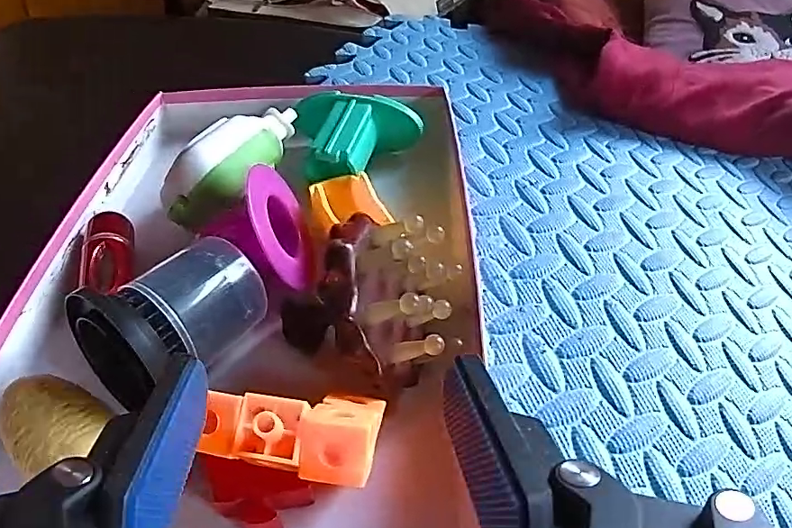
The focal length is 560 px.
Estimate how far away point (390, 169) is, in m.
0.31
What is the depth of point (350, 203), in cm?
24.7
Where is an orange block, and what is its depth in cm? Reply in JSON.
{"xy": [338, 432], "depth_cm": 14.8}
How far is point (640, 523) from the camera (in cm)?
6.0
